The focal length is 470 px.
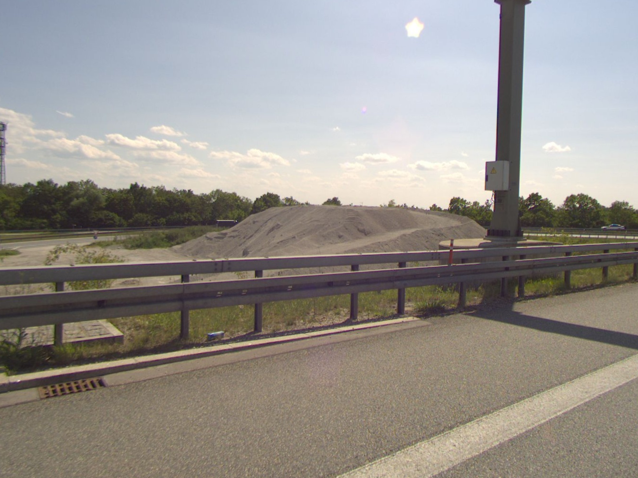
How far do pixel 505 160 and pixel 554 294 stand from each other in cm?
385

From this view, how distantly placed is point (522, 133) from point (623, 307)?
5.82 meters

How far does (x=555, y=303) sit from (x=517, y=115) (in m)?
5.77

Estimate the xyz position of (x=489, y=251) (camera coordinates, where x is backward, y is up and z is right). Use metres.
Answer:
(-9.11, -0.23, 3.32)

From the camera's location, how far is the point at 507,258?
971 centimetres

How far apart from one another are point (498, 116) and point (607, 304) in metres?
5.77

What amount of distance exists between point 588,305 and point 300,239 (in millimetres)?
49618

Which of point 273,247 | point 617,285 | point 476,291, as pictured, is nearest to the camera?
point 476,291

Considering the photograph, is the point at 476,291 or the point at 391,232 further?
the point at 391,232

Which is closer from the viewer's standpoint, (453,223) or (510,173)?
(510,173)

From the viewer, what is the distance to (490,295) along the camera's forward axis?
378 inches

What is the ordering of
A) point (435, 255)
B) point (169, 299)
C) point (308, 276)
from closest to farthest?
1. point (308, 276)
2. point (435, 255)
3. point (169, 299)

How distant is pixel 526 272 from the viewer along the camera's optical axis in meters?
9.45

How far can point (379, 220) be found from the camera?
219ft

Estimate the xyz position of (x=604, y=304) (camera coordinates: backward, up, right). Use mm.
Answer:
(-8237, -1112, 5015)

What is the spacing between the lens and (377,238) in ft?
196

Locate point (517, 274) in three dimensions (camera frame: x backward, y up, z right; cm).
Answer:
(-929, -67, 394)

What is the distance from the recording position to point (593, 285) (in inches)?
431

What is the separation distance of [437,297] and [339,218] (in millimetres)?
55687

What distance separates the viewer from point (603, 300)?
345 inches

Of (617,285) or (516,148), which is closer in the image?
(617,285)

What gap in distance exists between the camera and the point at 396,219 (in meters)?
68.9

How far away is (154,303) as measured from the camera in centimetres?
3553
